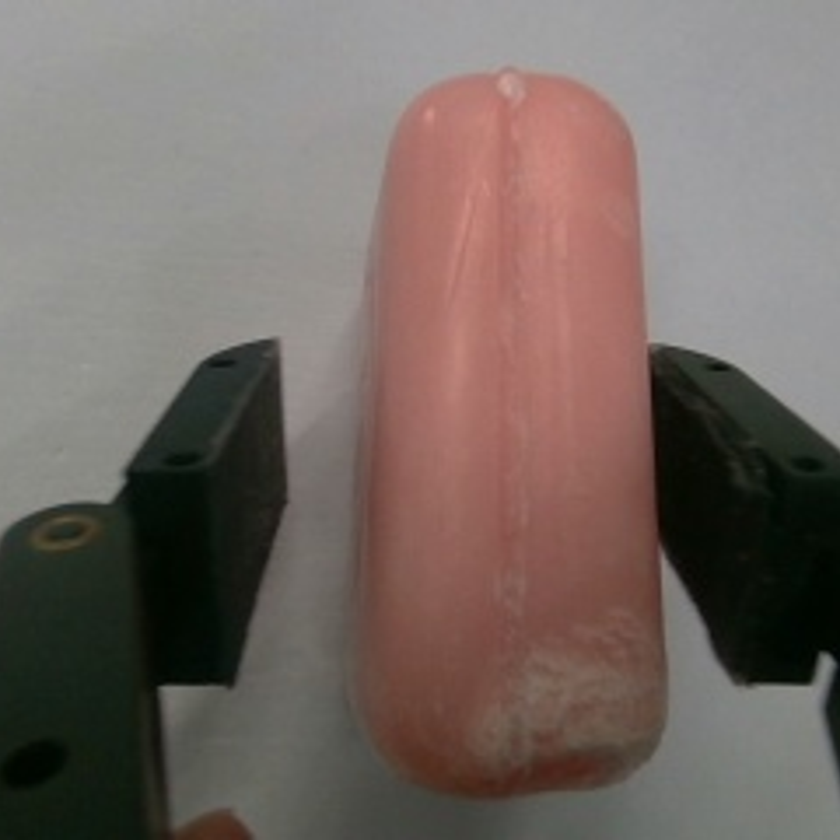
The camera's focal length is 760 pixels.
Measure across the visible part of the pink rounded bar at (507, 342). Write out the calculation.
True span ≈ 7.6 cm
Edges: (507, 71), (507, 792)
Apparent span = 792 - 71 = 721 px
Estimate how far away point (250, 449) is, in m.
0.087
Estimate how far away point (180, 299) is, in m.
0.127
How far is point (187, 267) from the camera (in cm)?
12.9
